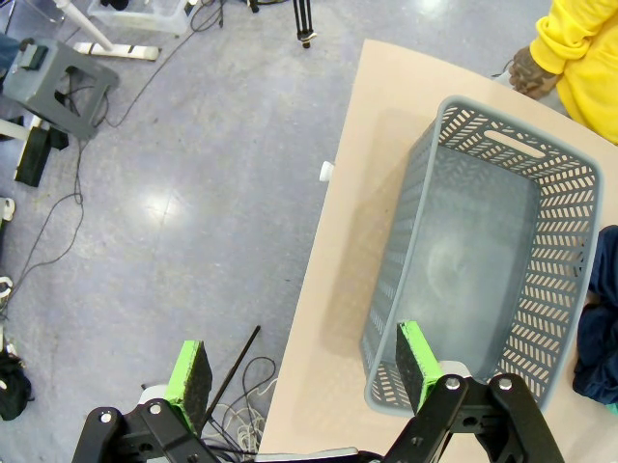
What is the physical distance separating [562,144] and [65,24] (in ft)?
7.33

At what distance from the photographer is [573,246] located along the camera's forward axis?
1.063 feet

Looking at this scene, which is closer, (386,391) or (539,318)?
(386,391)

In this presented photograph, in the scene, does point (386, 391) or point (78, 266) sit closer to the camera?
point (386, 391)

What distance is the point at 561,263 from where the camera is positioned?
1.111 feet

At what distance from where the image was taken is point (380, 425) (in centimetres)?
41.9

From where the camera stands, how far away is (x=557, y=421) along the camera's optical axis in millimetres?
417

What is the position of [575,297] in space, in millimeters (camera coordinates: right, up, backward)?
(296, -69, -299)

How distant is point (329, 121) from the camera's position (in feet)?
4.26

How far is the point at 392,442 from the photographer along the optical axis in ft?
1.39

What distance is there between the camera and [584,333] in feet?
1.35

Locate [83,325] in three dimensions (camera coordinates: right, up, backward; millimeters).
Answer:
(-1003, -406, -1311)

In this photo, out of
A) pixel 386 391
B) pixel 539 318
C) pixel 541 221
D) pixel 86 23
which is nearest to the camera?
pixel 386 391

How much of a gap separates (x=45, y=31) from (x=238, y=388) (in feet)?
7.23

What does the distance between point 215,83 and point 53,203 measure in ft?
3.05

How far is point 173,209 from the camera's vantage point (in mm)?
1307

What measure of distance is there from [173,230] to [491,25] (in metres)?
1.72

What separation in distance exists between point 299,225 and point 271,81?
0.59m

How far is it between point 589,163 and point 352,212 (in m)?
0.29

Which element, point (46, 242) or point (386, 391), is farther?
point (46, 242)

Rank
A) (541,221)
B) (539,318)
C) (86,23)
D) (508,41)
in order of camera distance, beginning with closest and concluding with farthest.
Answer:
(539,318), (541,221), (86,23), (508,41)

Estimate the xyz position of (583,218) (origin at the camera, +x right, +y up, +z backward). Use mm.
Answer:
(318, 19, -312)

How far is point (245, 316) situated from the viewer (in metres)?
1.30
